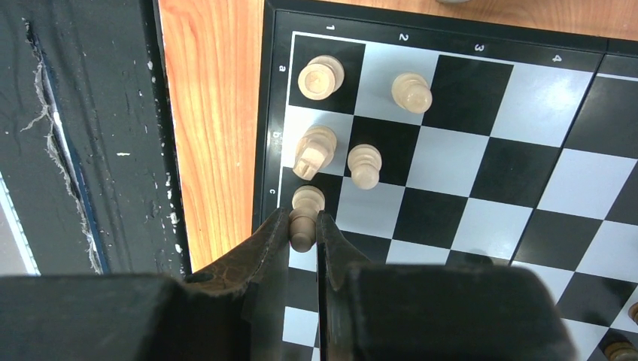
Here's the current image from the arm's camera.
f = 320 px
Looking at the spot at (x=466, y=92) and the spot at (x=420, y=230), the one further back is the spot at (x=420, y=230).
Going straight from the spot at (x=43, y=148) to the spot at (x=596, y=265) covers 32.2 centimetres.
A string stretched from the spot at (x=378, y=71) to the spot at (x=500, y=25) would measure 5.2 centimetres.
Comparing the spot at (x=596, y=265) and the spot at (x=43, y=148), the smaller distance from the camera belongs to the spot at (x=596, y=265).
